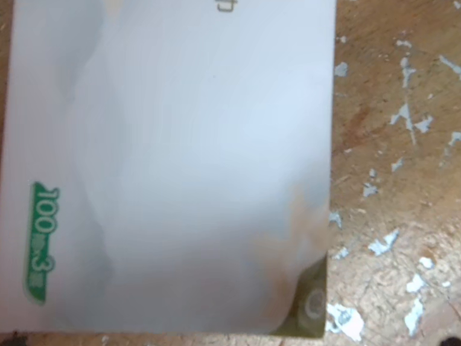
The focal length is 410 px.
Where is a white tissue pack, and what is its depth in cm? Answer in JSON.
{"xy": [169, 124], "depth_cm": 10.0}
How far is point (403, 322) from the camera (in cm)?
15.7
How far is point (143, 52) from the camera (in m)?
0.100
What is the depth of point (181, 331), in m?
0.098
